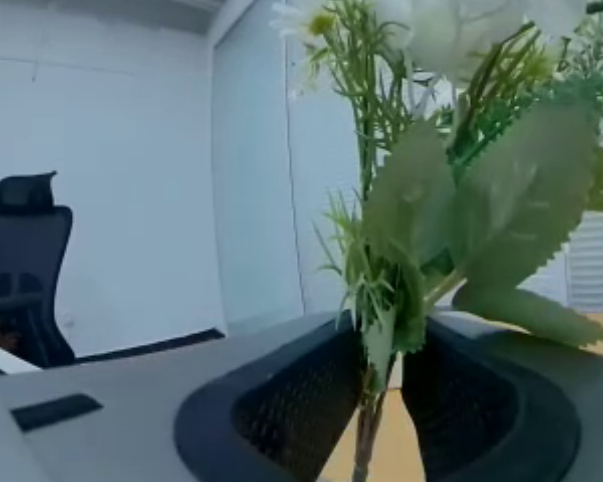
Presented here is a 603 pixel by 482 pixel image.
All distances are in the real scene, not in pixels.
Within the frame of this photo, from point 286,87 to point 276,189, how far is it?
498mm

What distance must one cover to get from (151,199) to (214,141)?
59.9 cm

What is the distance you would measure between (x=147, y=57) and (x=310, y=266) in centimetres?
205.7

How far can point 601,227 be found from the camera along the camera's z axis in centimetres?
44.9

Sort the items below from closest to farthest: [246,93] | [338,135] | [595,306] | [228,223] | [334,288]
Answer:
[595,306], [338,135], [334,288], [246,93], [228,223]

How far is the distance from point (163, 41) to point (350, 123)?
6.662ft

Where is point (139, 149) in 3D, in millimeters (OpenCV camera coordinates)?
(-1177, -591, 2089)

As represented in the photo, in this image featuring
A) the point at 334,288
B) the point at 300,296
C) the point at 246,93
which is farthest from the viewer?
the point at 246,93

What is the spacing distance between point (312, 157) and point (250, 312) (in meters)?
1.124

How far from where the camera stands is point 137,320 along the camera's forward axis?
7.153ft

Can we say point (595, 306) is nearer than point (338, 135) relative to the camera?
Yes

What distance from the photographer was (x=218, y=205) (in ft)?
7.216

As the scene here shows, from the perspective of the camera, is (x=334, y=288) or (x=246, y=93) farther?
(x=246, y=93)

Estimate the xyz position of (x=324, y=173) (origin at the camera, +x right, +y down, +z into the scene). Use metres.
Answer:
(0.085, -0.262, 1.182)

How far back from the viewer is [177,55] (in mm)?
2139

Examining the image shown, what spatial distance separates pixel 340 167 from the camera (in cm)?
109.9

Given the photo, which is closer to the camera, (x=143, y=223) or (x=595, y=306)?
(x=595, y=306)

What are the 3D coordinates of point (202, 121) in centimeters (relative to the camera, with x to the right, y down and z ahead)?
(-79.0, -86.9, 223.2)

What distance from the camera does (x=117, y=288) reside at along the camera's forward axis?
6.916ft

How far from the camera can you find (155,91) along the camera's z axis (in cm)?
210.0

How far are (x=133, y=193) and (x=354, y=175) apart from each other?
5.656ft

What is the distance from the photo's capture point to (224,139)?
201.5cm

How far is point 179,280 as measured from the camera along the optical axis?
226.0 cm
